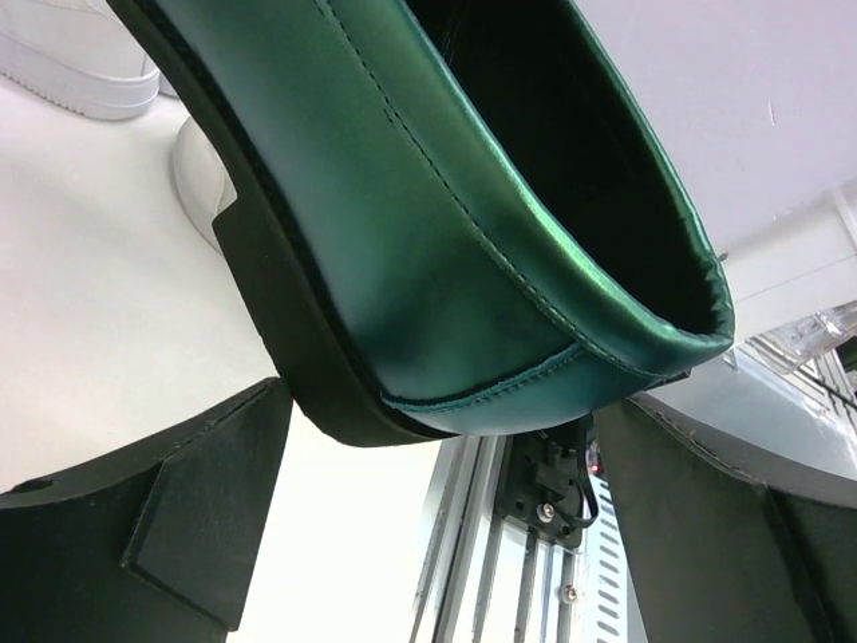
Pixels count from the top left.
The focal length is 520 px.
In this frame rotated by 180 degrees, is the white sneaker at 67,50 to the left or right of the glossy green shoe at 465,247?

Right.

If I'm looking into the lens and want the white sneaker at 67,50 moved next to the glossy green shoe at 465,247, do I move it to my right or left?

Left.

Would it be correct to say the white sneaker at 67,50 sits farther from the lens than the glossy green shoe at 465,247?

Yes.

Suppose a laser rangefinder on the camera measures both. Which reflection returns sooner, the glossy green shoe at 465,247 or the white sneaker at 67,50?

The glossy green shoe.

